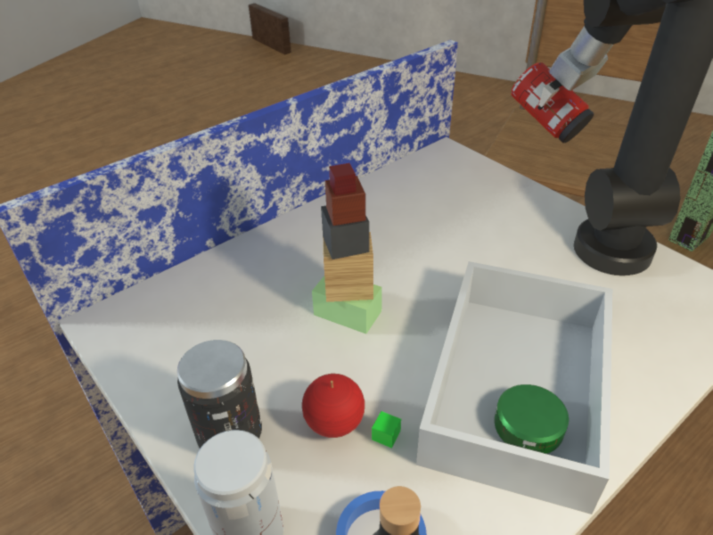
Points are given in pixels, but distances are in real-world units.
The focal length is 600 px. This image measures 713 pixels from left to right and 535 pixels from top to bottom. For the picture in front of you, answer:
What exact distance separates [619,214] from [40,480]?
145.3 centimetres

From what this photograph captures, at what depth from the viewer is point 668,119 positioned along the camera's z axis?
808 millimetres

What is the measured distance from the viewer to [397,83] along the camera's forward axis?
3.732 feet

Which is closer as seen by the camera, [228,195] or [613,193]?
[613,193]

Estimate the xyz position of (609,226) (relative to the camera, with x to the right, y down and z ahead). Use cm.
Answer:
(38.3, -6.1, 91.5)

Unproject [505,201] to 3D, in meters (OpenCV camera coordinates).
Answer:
(0.278, -0.122, 1.127)

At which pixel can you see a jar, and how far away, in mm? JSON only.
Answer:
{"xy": [237, 486], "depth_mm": 542}

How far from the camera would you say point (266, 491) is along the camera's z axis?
568 mm

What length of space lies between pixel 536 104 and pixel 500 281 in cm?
46.7

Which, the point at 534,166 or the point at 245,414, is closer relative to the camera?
the point at 245,414

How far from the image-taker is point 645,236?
98.5 cm

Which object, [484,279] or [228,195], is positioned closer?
[484,279]

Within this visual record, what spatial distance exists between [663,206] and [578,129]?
13.19 inches

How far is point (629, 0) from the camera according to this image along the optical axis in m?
0.89

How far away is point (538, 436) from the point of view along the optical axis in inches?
27.66

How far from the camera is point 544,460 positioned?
0.64 metres

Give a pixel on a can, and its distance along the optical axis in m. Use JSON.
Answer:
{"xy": [531, 418], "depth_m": 0.721}

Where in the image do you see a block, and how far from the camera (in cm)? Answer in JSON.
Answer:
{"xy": [386, 429], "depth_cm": 72.6}

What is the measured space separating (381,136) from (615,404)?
65.6cm

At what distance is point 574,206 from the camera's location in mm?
1112
